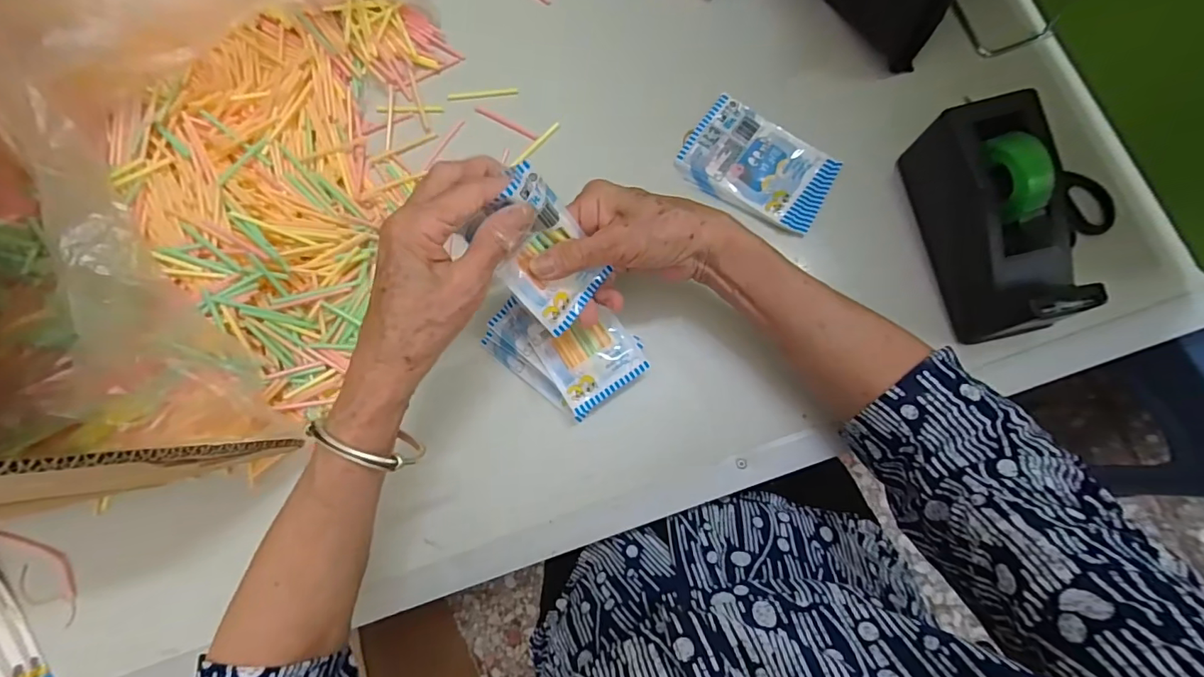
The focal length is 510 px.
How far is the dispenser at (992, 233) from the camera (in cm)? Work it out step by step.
Endpoints: (972, 102), (1048, 327)
Real span ≈ 16.1 cm
Span in pixels = √((1048 − 972)² + (327 − 102)²) = 237 px
Distance from the camera = focal length × real span / span in pixels = 510 × 16.1 / 237 = 34.6 cm
